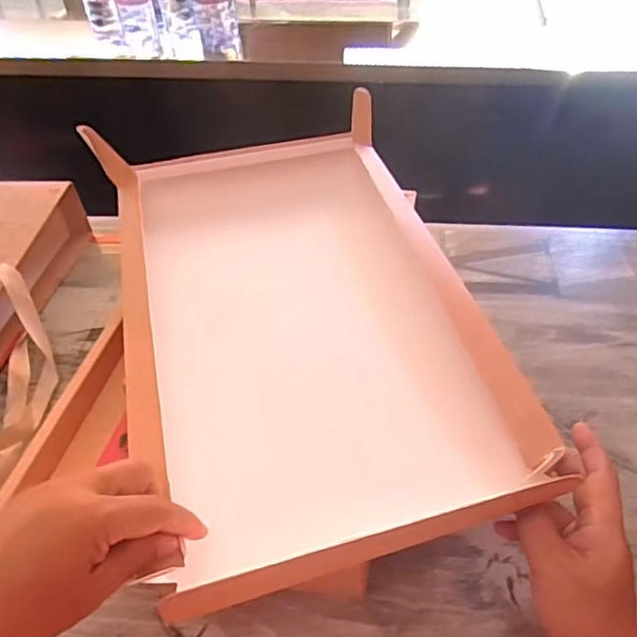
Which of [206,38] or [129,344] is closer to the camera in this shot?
[129,344]

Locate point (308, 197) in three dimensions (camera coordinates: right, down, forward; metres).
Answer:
(-0.010, -0.137, 0.679)

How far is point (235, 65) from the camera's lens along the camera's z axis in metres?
1.122

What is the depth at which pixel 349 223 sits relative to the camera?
62.7cm

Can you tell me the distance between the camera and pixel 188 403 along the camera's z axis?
495 mm

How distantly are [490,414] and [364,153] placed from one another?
1.341 feet

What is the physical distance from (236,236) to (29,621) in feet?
1.323

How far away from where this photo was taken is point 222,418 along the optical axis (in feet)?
1.635

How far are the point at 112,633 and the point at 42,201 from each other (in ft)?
1.696

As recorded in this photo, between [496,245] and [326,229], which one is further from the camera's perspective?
[496,245]

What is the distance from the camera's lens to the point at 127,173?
2.310ft

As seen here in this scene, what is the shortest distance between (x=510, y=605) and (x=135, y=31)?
1.048 metres

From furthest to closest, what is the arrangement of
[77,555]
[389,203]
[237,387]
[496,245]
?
[496,245]
[389,203]
[237,387]
[77,555]

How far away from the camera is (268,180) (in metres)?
0.711

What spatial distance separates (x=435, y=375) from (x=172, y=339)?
0.228 meters

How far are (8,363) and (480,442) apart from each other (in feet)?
1.613

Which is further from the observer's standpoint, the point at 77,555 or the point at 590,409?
the point at 590,409

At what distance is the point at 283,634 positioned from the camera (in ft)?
1.373

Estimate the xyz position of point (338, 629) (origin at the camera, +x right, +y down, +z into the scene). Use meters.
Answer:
(0.014, 0.225, 0.417)

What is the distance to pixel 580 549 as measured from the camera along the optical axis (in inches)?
13.81

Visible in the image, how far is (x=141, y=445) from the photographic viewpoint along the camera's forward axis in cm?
43.7

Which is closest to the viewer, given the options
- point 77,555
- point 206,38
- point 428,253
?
point 77,555

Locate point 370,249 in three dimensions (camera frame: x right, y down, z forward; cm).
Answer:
(5.3, -6.9, 59.3)
